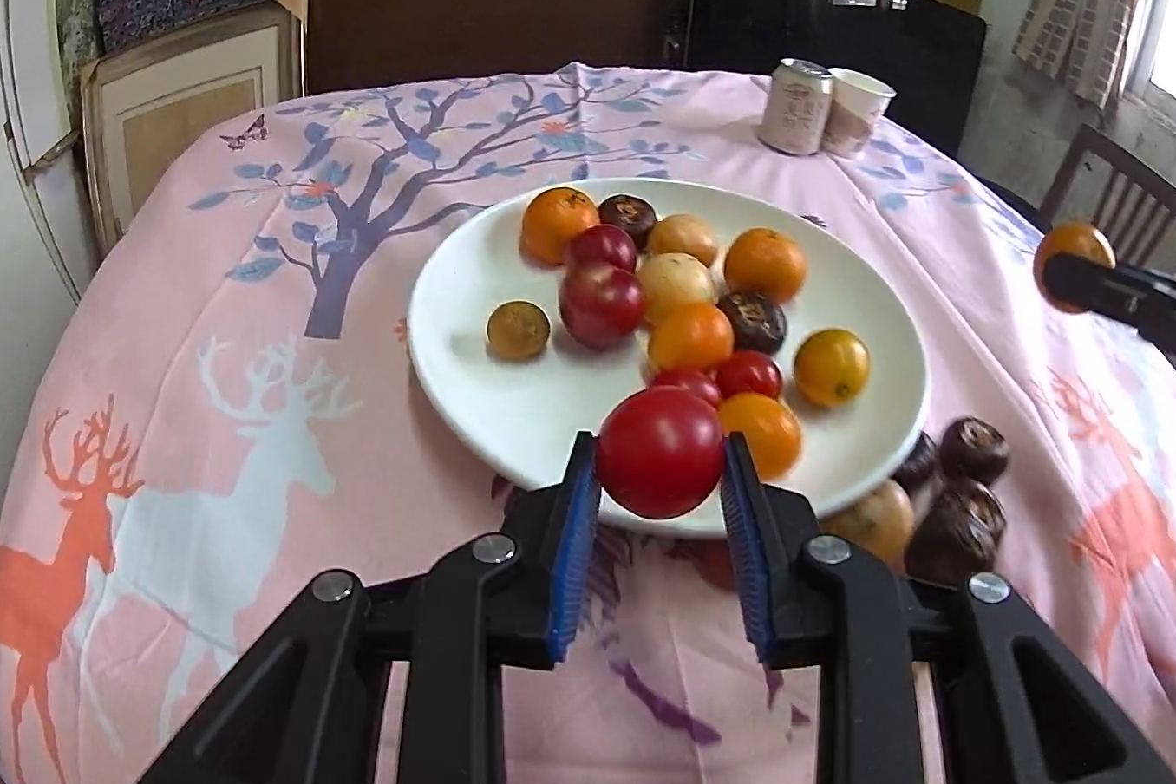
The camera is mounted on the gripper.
If I poke the paper cup on its left side, will it slide toward the centre of the photo? no
Assuming x increases rightward, does the paper cup have a larger x-coordinate than the image's centre pixel? yes
Which of the yellow-orange tomato @ 769,426 or the paper cup could a straight wire from the camera reach using the shorter length? the yellow-orange tomato
Relative to the red cherry tomato @ 658,457, does the paper cup belong to the background or the foreground of the shot? the background
Which image half, right or left, should the arm drop a lid in so it is on the other side from the yellow-orange tomato @ 769,426? left
Starting at the camera, which would the arm touch after the shorter straight move, the red cherry tomato @ 658,457 or the yellow-orange tomato @ 769,426? the red cherry tomato
